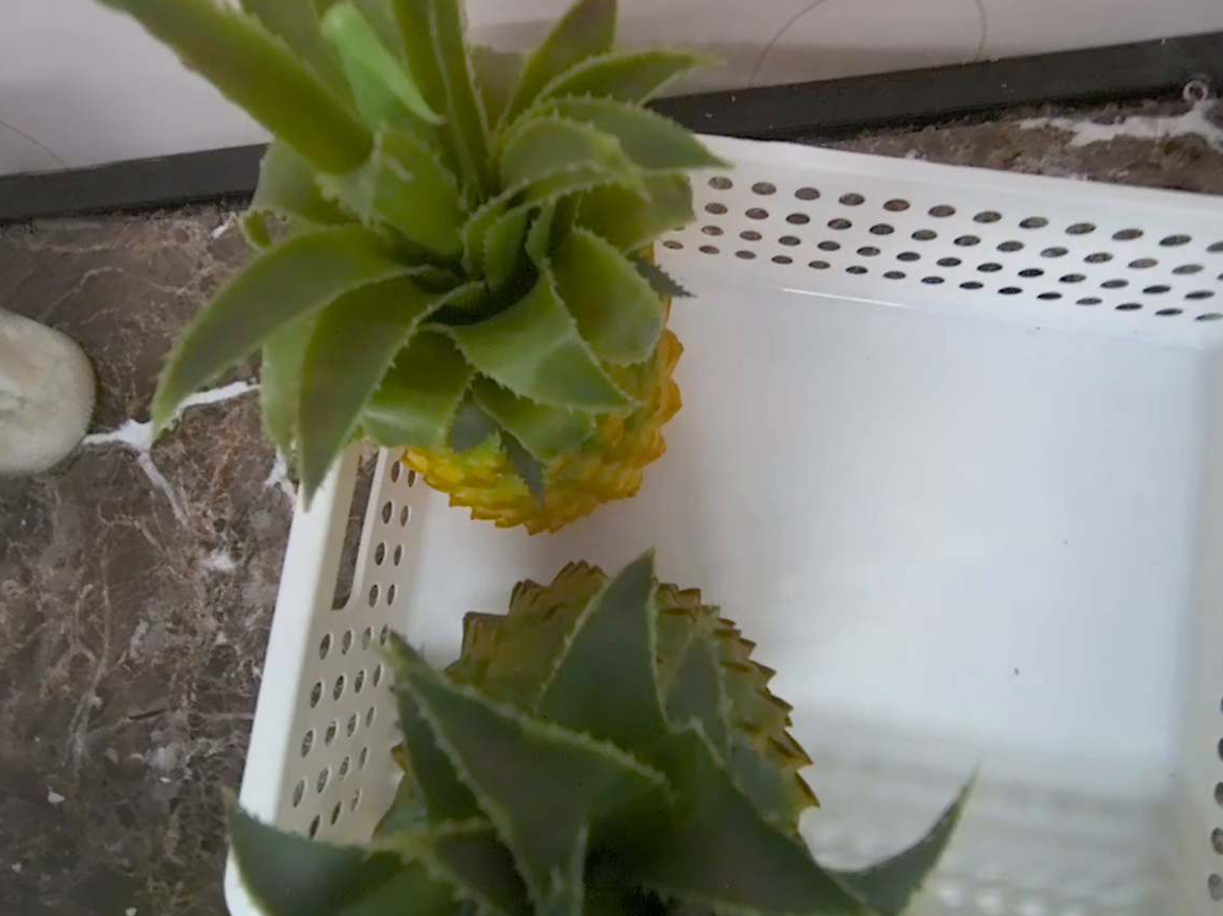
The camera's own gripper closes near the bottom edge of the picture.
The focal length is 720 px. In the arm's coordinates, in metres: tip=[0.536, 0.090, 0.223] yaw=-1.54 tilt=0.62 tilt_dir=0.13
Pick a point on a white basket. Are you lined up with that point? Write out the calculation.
White basket: pixel (957, 481)
Where the gripper would land if lowered vertically: (634, 699)
Offset right in the picture ≈ 0.131 m
Offset up in the picture ≈ 0.082 m
Picture right, in the arm's axes = (cos(yaw), sin(yaw)) = (cos(-1.54), sin(-1.54)) = (0.031, -1.000)
Picture up, in the arm's axes = (-sin(yaw), cos(yaw)) = (1.000, 0.031)
Move = offset right × picture right + offset up × picture up = 0.131 × (0.031, -1.000) + 0.082 × (1.000, 0.031) = (0.086, -0.128) m
Goal = tip + move = (0.536, 0.090) + (0.086, -0.128) = (0.622, -0.038) m
Length of the move = √(0.086² + (-0.128)²) = 0.154 m
Lined up (within 0.02 m)? 0.154 ≥ 0.02, so no
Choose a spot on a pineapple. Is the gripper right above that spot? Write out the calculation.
Pineapple: pixel (453, 295)
Where the gripper would land if lowered vertically: (634, 699)
Offset right in the picture ≈ -0.027 m
Offset up in the picture ≈ 0.085 m
Picture right, in the arm's axes = (cos(yaw), sin(yaw)) = (cos(-1.54), sin(-1.54)) = (0.031, -1.000)
Picture up, in the arm's axes = (-sin(yaw), cos(yaw)) = (1.000, 0.031)
Move = offset right × picture right + offset up × picture up = -0.027 × (0.031, -1.000) + 0.085 × (1.000, 0.031) = (0.084, 0.030) m
Goal = tip + move = (0.536, 0.090) + (0.084, 0.030) = (0.620, 0.120) m
Length of the move = √(0.084² + 0.030²) = 0.089 m
Lined up (within 0.02 m)? 0.089 ≥ 0.02, so no
